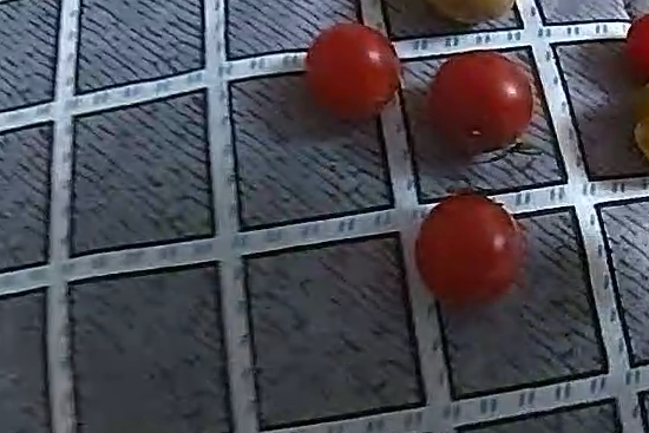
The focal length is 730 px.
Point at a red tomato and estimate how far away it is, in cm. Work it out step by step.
Position in the image: (353, 72)
Endpoints: (318, 103), (385, 37)
Span in pixels = √((385 - 318)² + (103 - 37)²) = 94 px
Physical span ≈ 2.0 cm
Depth = focal length · physical span / span in pixels = 730 · 2.0 / 94 = 15.5 cm
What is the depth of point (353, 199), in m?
0.158
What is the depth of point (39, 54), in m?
0.170
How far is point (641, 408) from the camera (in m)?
0.145
